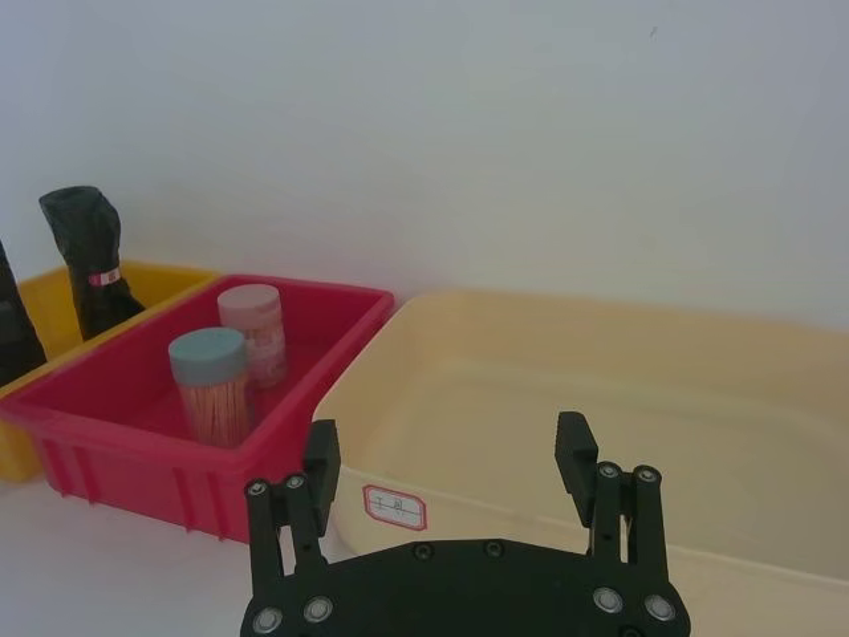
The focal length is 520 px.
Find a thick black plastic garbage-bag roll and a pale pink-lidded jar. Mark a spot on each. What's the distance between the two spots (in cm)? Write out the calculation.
Thick black plastic garbage-bag roll: at (81, 215), depth ≈ 41.6 cm
Pale pink-lidded jar: at (248, 308), depth ≈ 41.1 cm
Difference in the image plane ≈ 15.7 cm
Depth difference = 41.6 − 41.1 = 0.5 cm
Distance = √(difference in the image plane² + depth difference²) = √(15.7² + 0.5²) = 15.7 cm
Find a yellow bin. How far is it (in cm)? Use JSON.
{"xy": [157, 285], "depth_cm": 52.7}
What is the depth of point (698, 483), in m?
0.35
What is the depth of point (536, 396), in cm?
43.6
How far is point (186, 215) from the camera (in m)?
0.51
